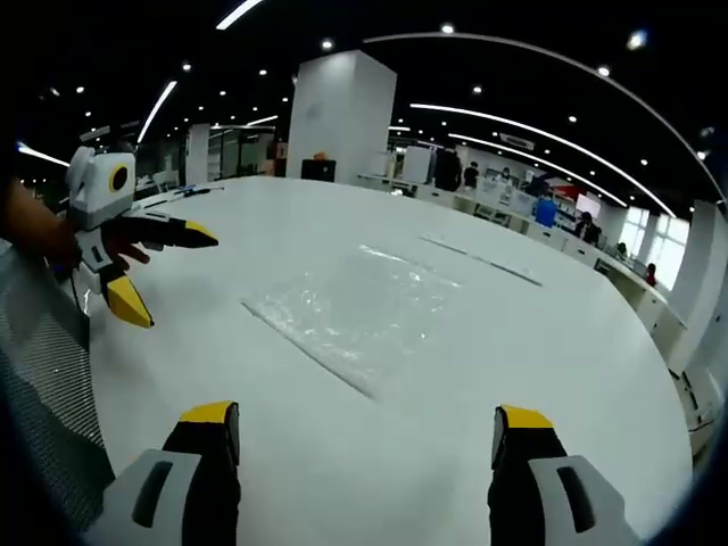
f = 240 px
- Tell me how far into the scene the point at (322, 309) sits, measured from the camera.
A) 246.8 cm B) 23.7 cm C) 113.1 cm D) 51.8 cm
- B
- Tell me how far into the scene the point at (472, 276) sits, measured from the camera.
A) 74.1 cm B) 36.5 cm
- B
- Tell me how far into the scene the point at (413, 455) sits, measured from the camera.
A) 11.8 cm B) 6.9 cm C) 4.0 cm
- A
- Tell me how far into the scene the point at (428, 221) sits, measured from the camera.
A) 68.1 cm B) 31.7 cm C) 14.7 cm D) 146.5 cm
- A
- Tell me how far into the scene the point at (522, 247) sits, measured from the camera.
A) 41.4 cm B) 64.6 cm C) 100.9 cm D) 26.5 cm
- B
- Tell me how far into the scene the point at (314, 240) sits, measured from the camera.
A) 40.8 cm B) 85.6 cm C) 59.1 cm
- A
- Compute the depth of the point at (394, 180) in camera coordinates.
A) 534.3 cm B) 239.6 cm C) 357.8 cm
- B
